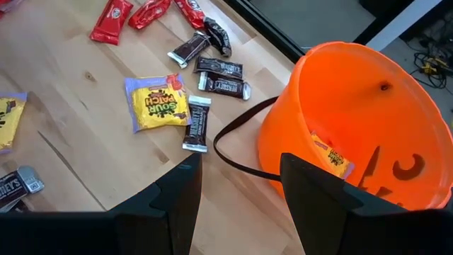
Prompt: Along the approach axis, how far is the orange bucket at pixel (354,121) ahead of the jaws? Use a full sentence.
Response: Only counting the approach direction, the orange bucket at pixel (354,121) is forward of the fingertip plane by 20.0 centimetres.

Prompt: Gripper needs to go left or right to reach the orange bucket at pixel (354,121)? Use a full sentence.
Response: With respect to the fingers, the orange bucket at pixel (354,121) is located on the right.

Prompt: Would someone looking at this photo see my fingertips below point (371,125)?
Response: Yes.

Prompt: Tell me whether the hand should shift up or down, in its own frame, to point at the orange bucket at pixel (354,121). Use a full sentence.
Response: In the gripper frame, pointing straight at the orange bucket at pixel (354,121) requires the gripper to move down.

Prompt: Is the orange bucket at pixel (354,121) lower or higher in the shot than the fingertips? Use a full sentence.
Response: In the shot, the orange bucket at pixel (354,121) appears higher than the fingertips.

